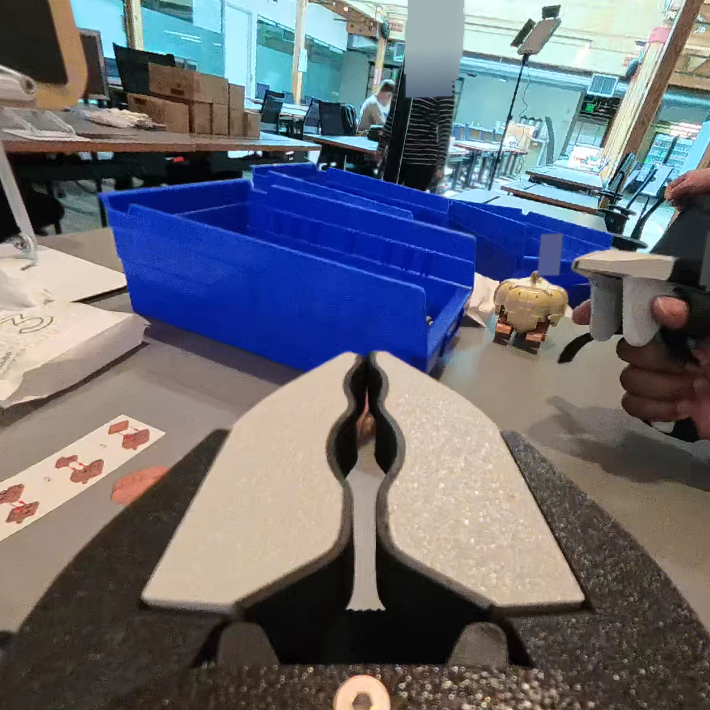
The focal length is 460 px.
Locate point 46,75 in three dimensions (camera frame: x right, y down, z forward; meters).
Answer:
(-0.292, -0.260, 0.471)

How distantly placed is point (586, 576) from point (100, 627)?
0.068 m

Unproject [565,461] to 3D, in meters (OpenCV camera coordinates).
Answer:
(0.159, 0.083, 0.333)

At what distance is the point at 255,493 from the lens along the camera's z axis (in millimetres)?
78

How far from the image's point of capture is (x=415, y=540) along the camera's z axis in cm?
6.9

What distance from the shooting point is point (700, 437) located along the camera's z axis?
331 millimetres

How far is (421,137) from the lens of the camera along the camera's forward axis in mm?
1741

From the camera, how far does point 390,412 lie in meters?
0.100

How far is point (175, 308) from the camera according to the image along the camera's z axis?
16.30 inches

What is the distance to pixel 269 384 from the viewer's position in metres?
0.364

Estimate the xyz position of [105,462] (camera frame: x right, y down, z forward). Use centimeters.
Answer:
(-14.2, 6.4, 26.1)

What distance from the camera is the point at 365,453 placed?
30.5cm

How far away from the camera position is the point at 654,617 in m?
0.057

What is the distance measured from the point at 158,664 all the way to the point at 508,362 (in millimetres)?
456
